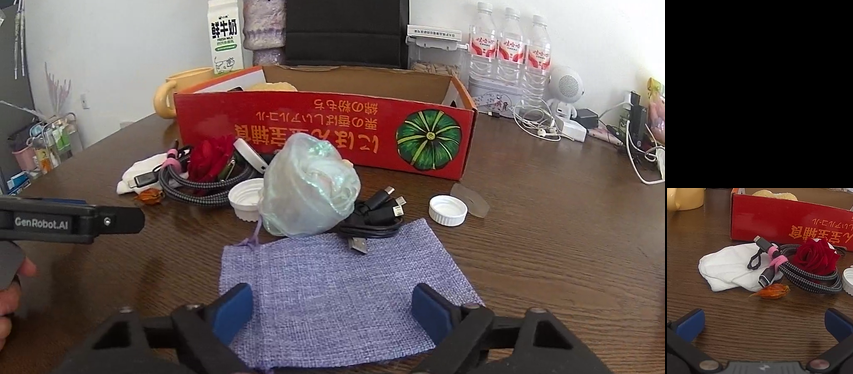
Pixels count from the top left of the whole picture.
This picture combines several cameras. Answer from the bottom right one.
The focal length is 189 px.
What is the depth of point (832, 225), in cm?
27.0
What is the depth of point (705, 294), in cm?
18.5
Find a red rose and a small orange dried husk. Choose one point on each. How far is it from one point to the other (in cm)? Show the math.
Red rose: pixel (817, 256), depth ~ 20.3 cm
Small orange dried husk: pixel (772, 291), depth ~ 18.4 cm
Gap across the image ~ 6.1 cm
Depth gap = 20.3 - 18.4 = 1.9 cm
Straight-line distance = sqrt(gap across the image**2 + depth gap**2) = sqrt(6.1**2 + 1.9**2) = 6.4 cm
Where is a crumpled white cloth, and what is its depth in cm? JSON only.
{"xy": [731, 269], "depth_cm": 20.4}
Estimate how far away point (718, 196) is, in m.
0.505
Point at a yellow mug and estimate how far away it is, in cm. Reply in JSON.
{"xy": [684, 195], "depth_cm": 36.4}
